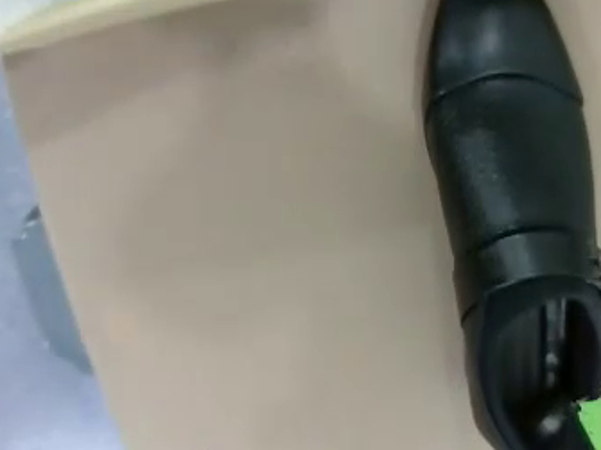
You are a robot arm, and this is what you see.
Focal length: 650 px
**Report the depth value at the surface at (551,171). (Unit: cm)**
29.7 centimeters

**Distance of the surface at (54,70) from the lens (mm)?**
345 millimeters

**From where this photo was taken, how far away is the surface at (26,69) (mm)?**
344 millimeters

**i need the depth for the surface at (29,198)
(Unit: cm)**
132.1 centimeters

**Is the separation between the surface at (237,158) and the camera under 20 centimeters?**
No

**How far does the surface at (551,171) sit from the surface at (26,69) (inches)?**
11.4 inches

